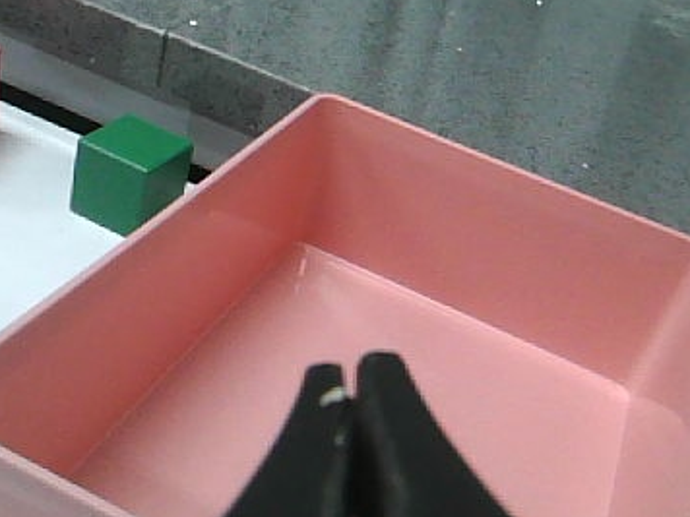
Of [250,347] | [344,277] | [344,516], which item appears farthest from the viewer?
[344,277]

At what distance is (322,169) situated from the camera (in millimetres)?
562

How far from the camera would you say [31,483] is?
0.28m

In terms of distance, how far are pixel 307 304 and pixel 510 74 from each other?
0.25 meters

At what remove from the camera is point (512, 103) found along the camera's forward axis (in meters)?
0.63

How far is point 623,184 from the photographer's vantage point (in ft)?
1.86

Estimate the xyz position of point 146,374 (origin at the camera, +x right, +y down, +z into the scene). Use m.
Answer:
(-0.090, 0.052, 0.442)

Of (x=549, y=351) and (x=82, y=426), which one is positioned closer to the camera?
(x=82, y=426)

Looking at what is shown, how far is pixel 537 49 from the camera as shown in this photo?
2.445ft

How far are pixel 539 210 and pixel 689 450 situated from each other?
17.5 centimetres

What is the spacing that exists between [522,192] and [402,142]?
7.3 centimetres

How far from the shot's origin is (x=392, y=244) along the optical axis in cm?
57.1

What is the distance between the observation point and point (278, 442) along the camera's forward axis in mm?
94

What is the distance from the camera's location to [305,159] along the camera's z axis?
0.55 metres

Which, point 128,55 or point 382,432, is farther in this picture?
point 128,55

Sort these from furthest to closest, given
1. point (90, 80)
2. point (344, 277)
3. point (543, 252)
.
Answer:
1. point (90, 80)
2. point (344, 277)
3. point (543, 252)

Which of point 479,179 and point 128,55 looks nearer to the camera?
point 479,179

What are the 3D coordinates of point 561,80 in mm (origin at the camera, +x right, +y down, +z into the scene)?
(160, -132, 698)

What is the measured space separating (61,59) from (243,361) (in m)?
0.26

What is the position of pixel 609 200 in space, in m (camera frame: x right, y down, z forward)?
(0.151, -0.033, 0.544)

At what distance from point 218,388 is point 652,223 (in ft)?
0.80

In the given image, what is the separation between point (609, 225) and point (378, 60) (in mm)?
204

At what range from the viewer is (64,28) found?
60.2 cm
